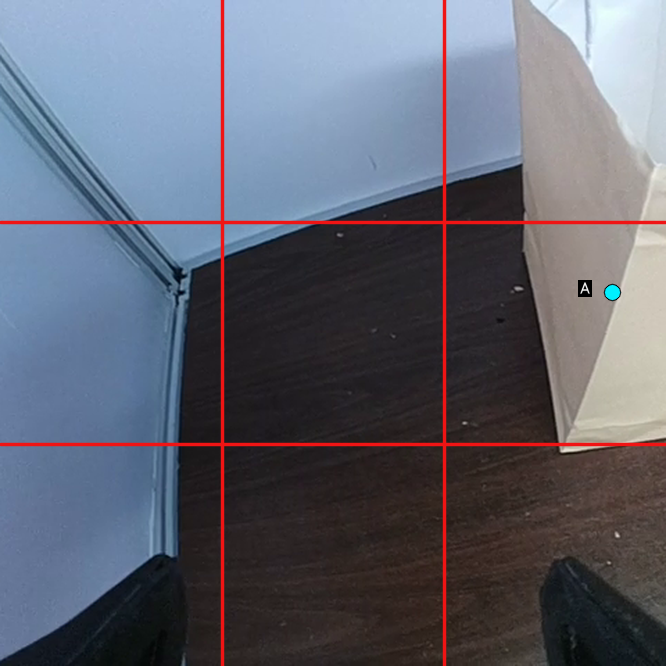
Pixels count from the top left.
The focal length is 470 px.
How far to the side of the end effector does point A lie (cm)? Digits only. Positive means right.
10.0
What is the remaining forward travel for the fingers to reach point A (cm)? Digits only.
10.2
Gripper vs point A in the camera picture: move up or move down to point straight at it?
up
